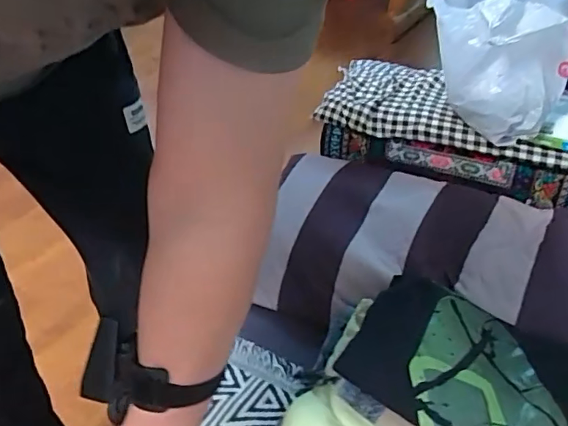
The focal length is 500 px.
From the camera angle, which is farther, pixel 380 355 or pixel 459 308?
pixel 459 308

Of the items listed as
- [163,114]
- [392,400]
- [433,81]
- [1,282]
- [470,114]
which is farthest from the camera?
[433,81]

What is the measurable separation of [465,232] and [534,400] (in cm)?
27.9

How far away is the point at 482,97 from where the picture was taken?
2.317ft

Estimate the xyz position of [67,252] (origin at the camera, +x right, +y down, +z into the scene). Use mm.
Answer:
(-558, 104, 1326)

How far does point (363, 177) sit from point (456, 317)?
318 mm

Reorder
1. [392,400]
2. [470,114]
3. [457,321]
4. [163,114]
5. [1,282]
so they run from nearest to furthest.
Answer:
[163,114], [392,400], [457,321], [1,282], [470,114]

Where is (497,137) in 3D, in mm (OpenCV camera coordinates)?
(301, -106, 703)

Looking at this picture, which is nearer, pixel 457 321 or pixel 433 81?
pixel 457 321

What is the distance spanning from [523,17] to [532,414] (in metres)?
0.491

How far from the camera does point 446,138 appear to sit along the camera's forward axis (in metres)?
0.763

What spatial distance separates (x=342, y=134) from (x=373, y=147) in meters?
0.057

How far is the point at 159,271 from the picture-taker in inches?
13.86

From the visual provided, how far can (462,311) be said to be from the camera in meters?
0.550

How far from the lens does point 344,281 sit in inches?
27.48

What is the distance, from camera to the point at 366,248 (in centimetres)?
70.7

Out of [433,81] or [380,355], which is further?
[433,81]

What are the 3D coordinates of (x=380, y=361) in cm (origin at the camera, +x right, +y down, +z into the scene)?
(9.5, 14.4, 48.1)

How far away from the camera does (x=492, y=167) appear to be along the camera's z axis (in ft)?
2.463

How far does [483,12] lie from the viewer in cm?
63.8

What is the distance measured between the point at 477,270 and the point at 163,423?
0.454 meters

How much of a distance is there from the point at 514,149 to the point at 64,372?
111.3cm

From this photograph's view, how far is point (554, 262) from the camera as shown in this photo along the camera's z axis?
62.6 cm
